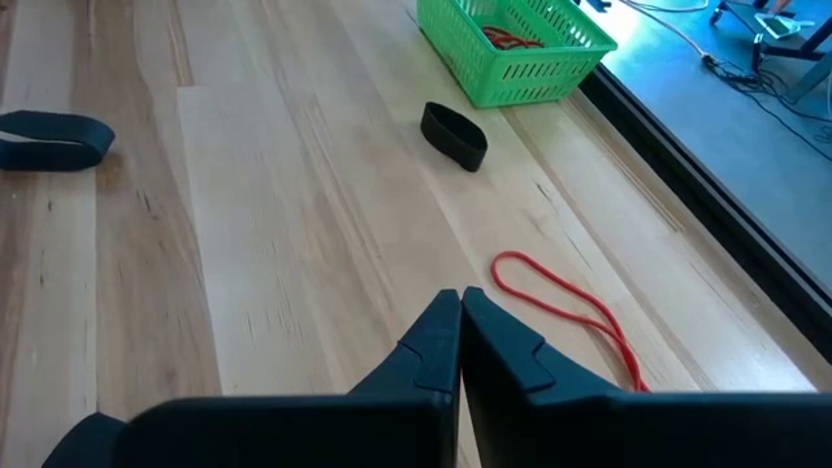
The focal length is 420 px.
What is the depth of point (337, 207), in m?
0.243
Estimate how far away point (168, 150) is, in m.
0.243
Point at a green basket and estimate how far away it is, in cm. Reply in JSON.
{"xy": [518, 76], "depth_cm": 30.0}
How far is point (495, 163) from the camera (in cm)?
29.3
